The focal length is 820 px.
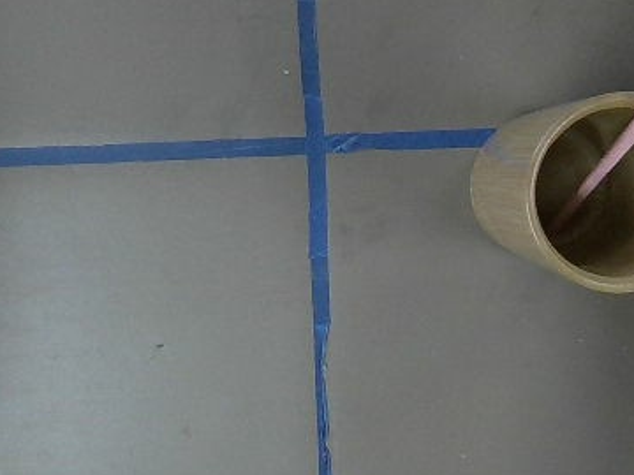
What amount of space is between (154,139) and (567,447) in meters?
0.298

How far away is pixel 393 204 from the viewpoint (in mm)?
461

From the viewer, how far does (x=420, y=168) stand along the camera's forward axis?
0.459 meters

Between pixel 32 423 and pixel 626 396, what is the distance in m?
0.348

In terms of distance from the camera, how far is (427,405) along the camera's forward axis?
1.551 feet

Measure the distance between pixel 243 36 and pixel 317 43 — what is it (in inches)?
1.57

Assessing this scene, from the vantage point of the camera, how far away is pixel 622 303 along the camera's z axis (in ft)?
1.527

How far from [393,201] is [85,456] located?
0.762 feet

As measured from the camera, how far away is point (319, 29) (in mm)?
453

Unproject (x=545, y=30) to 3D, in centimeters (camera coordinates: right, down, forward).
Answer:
(12.5, -11.3, 45.1)

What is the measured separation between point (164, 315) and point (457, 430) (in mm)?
183

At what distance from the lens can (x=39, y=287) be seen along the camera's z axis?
46.9 cm

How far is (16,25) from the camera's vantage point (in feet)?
1.493

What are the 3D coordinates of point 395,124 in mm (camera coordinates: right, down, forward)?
(43, -63, 457)

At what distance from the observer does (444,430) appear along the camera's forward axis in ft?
1.556

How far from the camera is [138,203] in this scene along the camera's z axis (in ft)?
1.520

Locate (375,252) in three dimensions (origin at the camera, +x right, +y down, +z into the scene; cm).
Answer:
(3.3, 0.9, 46.4)

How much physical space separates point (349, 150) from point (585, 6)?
0.150 meters
